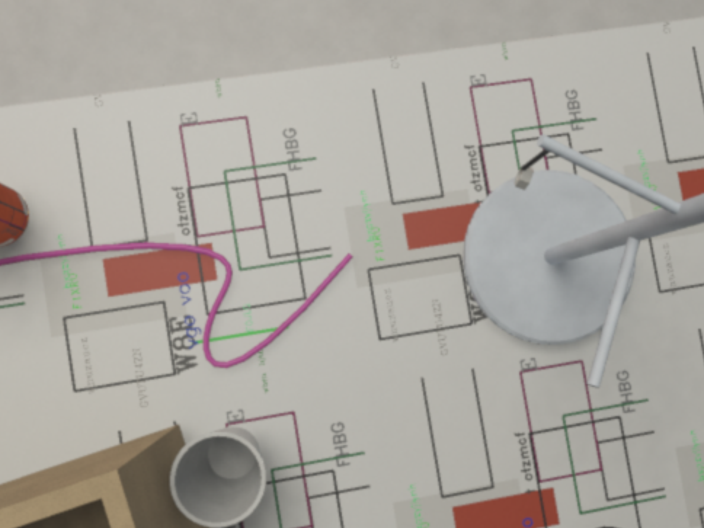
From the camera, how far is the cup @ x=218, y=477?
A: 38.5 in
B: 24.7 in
B
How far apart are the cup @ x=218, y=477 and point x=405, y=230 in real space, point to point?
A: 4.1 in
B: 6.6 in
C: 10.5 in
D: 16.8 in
C
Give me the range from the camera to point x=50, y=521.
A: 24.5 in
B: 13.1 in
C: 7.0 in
A
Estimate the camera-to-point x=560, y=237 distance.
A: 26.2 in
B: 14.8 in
A
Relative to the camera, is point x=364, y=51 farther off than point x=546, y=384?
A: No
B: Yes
B
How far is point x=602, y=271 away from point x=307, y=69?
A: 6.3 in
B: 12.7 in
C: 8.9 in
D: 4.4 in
B
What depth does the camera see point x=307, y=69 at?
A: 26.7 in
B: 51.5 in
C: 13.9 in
A
